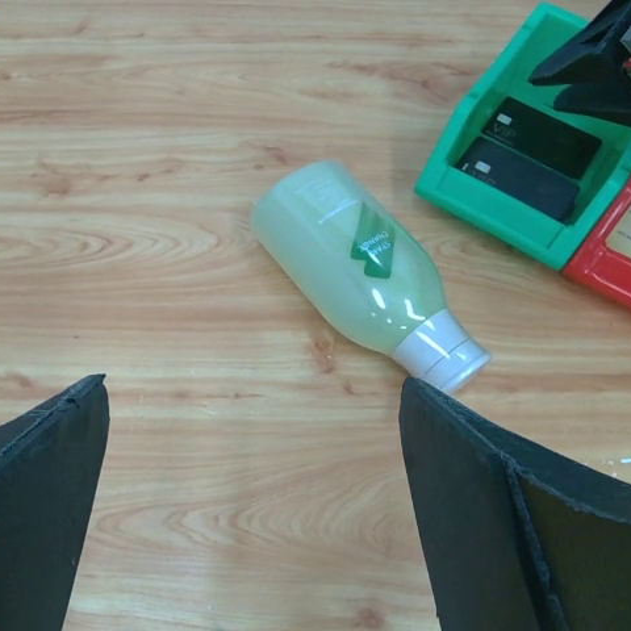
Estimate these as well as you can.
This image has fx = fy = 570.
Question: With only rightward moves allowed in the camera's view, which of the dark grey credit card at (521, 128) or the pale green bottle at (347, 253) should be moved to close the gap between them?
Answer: the pale green bottle

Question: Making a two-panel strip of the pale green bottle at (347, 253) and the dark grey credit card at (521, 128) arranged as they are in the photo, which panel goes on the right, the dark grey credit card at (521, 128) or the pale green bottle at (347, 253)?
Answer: the dark grey credit card

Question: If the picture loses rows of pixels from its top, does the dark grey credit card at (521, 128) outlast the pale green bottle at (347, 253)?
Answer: no

